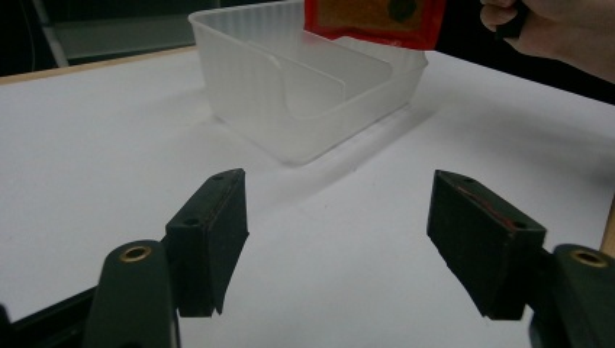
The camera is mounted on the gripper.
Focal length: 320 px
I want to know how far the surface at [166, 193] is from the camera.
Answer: It's 23.2 centimeters away.
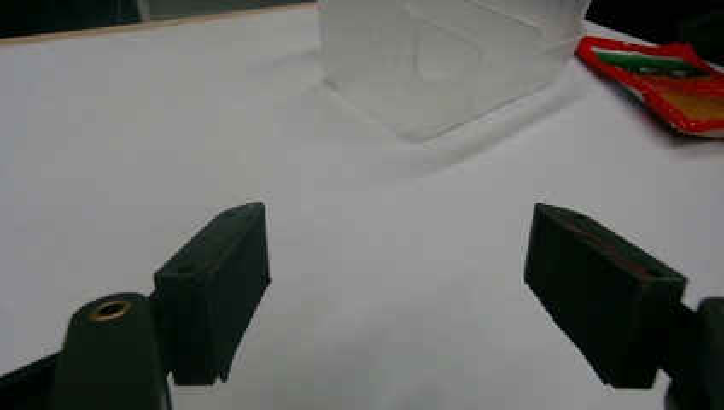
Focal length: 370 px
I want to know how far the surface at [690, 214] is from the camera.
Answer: It's 25.2 centimeters away.
